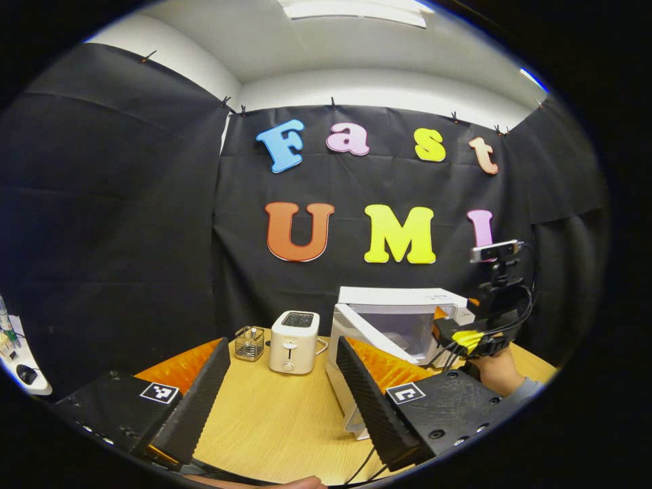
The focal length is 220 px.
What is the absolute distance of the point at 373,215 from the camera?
3.125ft

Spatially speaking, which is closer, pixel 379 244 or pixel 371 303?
pixel 371 303

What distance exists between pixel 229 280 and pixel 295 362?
64.0cm

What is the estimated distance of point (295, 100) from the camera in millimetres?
1094

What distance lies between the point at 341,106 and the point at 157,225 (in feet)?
3.944

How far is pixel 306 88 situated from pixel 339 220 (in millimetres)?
1094

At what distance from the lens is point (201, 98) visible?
790 millimetres

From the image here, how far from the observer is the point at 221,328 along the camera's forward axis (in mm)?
945

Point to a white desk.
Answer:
(17, 360)

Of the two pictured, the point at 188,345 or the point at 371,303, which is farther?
the point at 188,345

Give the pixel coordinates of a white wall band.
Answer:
(374, 84)

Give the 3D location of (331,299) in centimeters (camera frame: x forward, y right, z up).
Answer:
(91.4, 2.7, -26.8)

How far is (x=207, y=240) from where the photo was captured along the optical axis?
92.1 cm

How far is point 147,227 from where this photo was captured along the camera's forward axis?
2.025 feet

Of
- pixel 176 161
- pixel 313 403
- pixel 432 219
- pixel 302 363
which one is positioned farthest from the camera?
pixel 432 219

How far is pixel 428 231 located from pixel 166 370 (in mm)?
1028

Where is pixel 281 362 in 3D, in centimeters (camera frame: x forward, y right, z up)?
(48.5, -10.4, -35.3)

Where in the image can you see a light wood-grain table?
[266,421]

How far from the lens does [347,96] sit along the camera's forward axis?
108.1 cm

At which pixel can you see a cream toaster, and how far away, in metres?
(293, 333), 0.494 metres

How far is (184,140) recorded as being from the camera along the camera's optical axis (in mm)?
746
